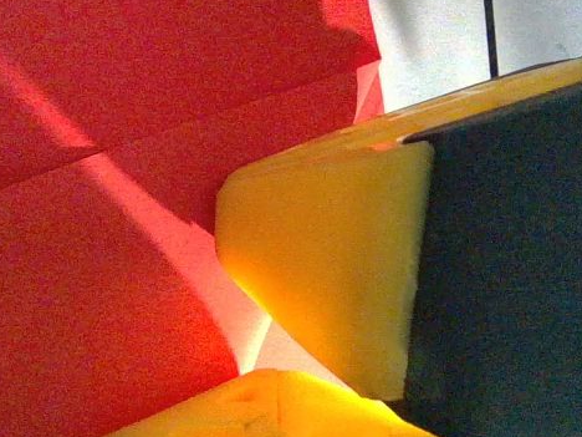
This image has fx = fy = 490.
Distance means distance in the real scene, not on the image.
Measured point to point, point (59, 42) and point (261, 106) are 3.6 cm apart.
From where the picture was taken, point (333, 435) is about 7.2 cm away.
From the viewpoint of this photo, point (16, 352) is 7.0 cm away.
As far as I can tell, point (54, 345) is 7.3 cm from the camera.
